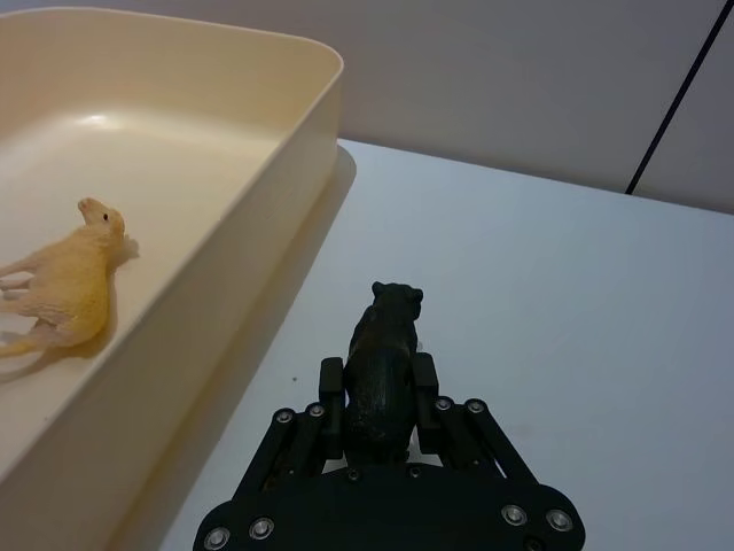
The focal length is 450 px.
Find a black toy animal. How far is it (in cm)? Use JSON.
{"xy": [388, 339], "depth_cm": 16.7}
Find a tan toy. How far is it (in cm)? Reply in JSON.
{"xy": [69, 287], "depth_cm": 20.5}
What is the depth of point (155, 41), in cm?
32.4
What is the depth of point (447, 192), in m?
0.316
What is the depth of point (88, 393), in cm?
11.4
